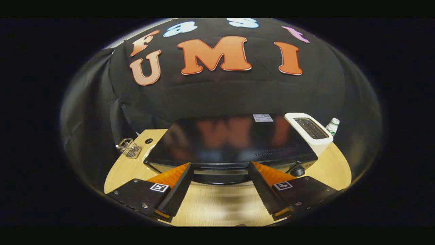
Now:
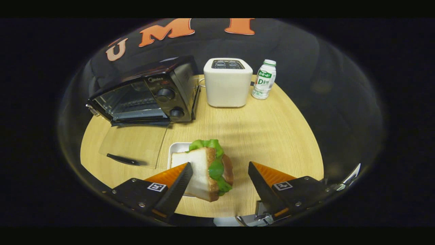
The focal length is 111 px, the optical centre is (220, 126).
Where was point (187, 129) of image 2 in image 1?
hidden
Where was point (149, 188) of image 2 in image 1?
on the gripper
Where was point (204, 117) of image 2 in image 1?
hidden
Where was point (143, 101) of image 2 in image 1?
hidden
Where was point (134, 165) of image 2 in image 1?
hidden
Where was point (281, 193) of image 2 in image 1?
on the gripper
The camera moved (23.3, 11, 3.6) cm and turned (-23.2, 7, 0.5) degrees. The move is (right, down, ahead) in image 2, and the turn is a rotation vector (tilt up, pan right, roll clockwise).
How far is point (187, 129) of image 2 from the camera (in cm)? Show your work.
Match in image 1: hidden, so can't triangulate
Depth by eye: about 28.9 cm
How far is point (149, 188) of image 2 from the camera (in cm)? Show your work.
Match in image 1: it moves with the camera, so can't triangulate
Depth by eye: about 6.4 cm
